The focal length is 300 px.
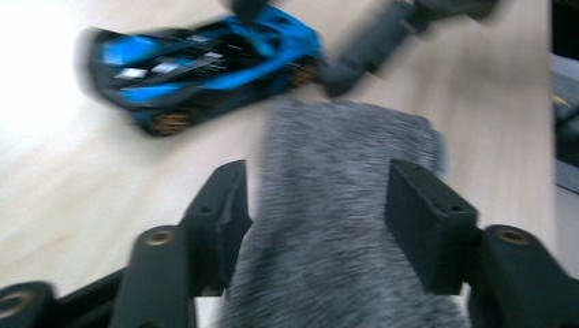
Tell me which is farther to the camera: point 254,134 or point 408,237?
point 254,134

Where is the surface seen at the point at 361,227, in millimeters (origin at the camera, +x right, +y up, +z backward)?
(34, -30, -142)

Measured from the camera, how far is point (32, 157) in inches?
6.50

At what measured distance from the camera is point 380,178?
0.548ft

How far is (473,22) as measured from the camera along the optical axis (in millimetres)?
281

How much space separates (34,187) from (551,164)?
31.7cm

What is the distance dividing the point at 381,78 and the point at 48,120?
8.89 inches

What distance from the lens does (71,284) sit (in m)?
0.14

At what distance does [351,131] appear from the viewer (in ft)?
0.59

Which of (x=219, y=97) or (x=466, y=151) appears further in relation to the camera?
(x=466, y=151)

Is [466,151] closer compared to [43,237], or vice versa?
[43,237]

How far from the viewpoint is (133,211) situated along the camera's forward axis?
0.16 meters

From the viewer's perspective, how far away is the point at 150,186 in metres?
0.16

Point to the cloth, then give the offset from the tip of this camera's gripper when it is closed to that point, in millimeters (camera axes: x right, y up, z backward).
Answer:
(342,226), offset (15, -22, -29)

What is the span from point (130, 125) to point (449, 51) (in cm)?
25.8

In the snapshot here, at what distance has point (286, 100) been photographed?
0.644ft

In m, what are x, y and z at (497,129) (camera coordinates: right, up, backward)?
(0.150, 0.025, -0.213)

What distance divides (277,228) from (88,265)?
0.09 m
